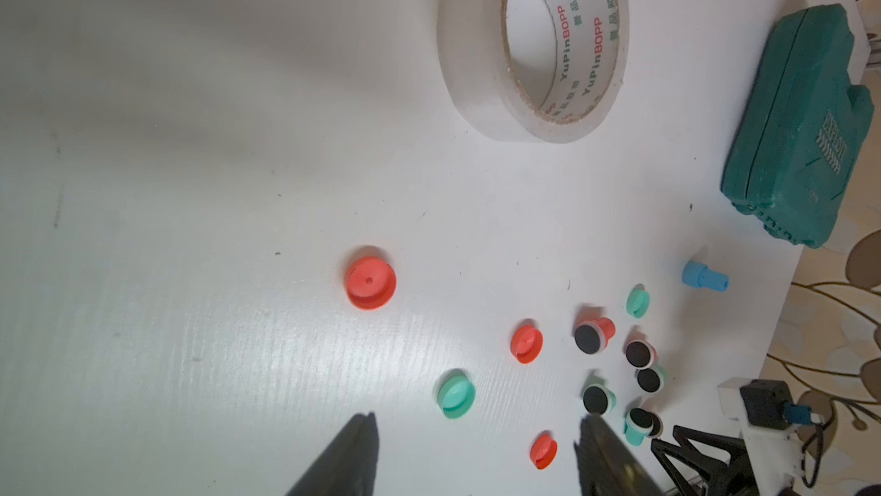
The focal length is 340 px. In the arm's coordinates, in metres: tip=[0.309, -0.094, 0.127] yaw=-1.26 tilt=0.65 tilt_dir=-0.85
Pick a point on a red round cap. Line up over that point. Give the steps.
Red round cap: at (372, 280)
Spot straight below the gripper: (360, 298)
Error right in the picture ≈ 0.007 m
Error up in the picture ≈ 0.008 m
Picture right, in the arm's axes = (cos(yaw), sin(yaw)) = (cos(-1.26), sin(-1.26)) = (0.306, -0.952)
Picture up, in the arm's axes = (-sin(yaw), cos(yaw)) = (0.952, 0.306)
Move = error right × picture right + error up × picture up = 0.007 × (0.306, -0.952) + 0.008 × (0.952, 0.306) = (0.010, -0.004) m
Goal = tip + move = (0.309, -0.094) + (0.010, -0.004) = (0.319, -0.098) m
Distance to move = √(0.010² + (-0.004)²) = 0.011 m
Already lined up (within 0.02 m)? 0.011 < 0.02, so yes
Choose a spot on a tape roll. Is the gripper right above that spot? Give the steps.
Tape roll: at (580, 68)
Spot straight below the gripper: (360, 298)
Error right in the picture ≈ 0.132 m
Error up in the picture ≈ 0.117 m
Picture right, in the arm's axes = (cos(yaw), sin(yaw)) = (cos(-1.26), sin(-1.26)) = (0.306, -0.952)
Picture up, in the arm's axes = (-sin(yaw), cos(yaw)) = (0.952, 0.306)
Move = error right × picture right + error up × picture up = 0.132 × (0.306, -0.952) + 0.117 × (0.952, 0.306) = (0.152, -0.090) m
Goal = tip + move = (0.309, -0.094) + (0.152, -0.090) = (0.461, -0.184) m
Distance to move = √(0.152² + (-0.090)²) = 0.177 m
Lined up (within 0.02 m)? 0.177 ≥ 0.02, so no
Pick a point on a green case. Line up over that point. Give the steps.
Green case: at (809, 114)
Spot straight below the gripper: (360, 298)
Error right in the picture ≈ 0.428 m
Error up in the picture ≈ 0.106 m
Picture right, in the arm's axes = (cos(yaw), sin(yaw)) = (cos(-1.26), sin(-1.26)) = (0.306, -0.952)
Picture up, in the arm's axes = (-sin(yaw), cos(yaw)) = (0.952, 0.306)
Move = error right × picture right + error up × picture up = 0.428 × (0.306, -0.952) + 0.106 × (0.952, 0.306) = (0.232, -0.375) m
Goal = tip + move = (0.309, -0.094) + (0.232, -0.375) = (0.541, -0.469) m
Distance to move = √(0.232² + (-0.375)²) = 0.441 m
Already lined up (within 0.02 m)? 0.441 ≥ 0.02, so no
